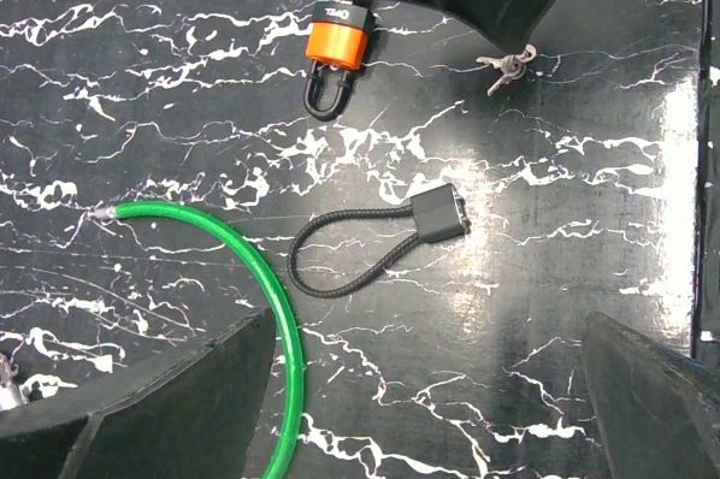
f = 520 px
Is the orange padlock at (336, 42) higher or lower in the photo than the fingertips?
higher
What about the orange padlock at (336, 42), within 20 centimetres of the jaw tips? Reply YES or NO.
NO
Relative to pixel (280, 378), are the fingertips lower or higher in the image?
higher
